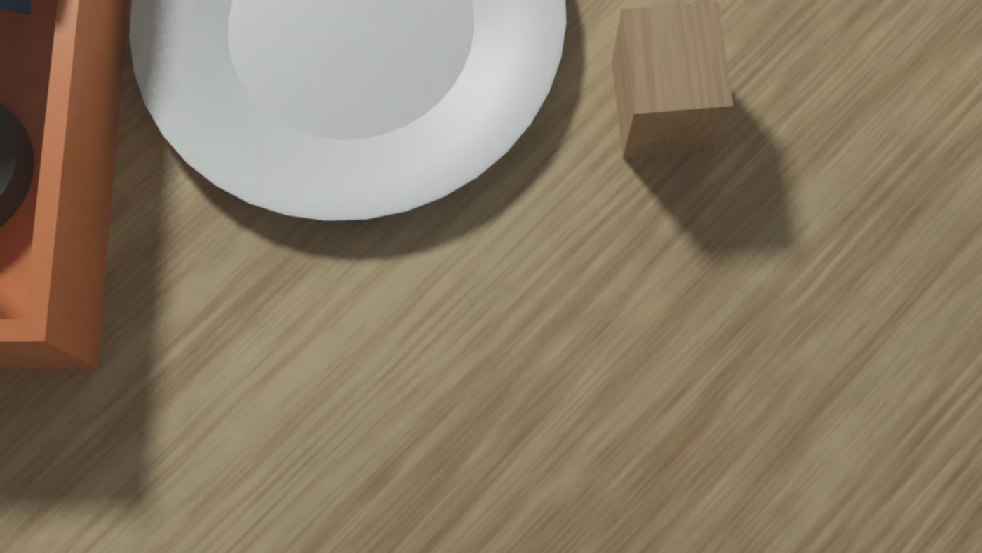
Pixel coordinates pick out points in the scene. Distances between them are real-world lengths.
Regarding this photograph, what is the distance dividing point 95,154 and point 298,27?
0.471ft

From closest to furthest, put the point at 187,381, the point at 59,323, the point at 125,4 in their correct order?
the point at 59,323 → the point at 187,381 → the point at 125,4

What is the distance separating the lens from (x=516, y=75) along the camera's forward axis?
675mm

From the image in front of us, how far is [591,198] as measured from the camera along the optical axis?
669 millimetres

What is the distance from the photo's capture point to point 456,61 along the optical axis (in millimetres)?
689

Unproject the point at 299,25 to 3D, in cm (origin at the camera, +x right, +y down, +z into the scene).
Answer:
(-11.7, -15.3, 69.7)

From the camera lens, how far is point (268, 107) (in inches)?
26.91

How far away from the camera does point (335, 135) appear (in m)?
0.678

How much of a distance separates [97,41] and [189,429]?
0.228 metres

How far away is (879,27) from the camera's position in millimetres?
694

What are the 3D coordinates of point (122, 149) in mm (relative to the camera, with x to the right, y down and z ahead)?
(-221, -76, 683)

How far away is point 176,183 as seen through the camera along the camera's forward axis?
2.219 feet

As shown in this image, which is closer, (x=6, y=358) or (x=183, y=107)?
(x=6, y=358)

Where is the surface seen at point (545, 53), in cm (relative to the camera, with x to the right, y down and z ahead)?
(3.2, -13.2, 67.5)

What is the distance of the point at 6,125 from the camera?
0.659m

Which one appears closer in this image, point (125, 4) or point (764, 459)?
point (764, 459)

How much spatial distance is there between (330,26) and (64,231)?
20.5 centimetres

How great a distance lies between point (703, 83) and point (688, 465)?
0.208 meters

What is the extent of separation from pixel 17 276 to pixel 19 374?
5.7 centimetres

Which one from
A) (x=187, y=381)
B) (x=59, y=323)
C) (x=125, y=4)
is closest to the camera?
(x=59, y=323)

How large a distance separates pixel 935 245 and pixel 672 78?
0.186 meters

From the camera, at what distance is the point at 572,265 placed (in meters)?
0.658
